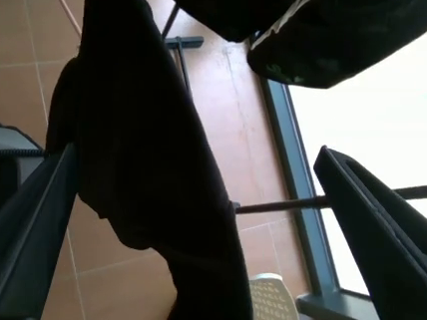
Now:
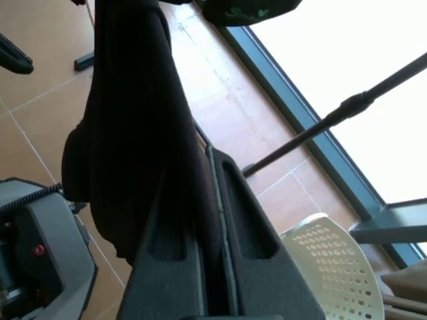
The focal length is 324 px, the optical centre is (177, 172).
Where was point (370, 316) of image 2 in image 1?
out of view
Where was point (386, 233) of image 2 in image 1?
[328, 315]
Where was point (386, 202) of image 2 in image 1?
[340, 286]
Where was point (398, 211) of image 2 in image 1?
[347, 299]
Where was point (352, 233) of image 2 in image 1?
[298, 302]
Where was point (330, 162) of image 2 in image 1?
[306, 230]
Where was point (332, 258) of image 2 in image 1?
[271, 318]
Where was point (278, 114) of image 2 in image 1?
[279, 167]
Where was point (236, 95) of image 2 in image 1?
[249, 134]
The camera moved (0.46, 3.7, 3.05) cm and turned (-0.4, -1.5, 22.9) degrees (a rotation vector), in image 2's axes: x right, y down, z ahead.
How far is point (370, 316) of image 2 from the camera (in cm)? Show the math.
Same point in image 1: out of view, so can't triangulate
Depth by eye ≈ 101.2 cm
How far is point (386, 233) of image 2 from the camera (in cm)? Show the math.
Same point in image 1: (328, 315)
Lens distortion: small
Corrected for the turn = (328, 315) rotated by (0.4, 1.5, -22.9) degrees = (382, 242)
Disparity in y = 242 − 233 = 9 px, too small to triangulate
Depth by eye ≈ 121.5 cm
